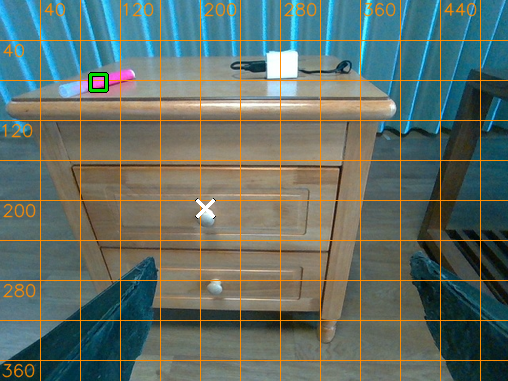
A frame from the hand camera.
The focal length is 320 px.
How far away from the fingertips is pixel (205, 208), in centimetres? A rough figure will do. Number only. 38
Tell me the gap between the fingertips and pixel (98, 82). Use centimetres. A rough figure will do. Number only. 44
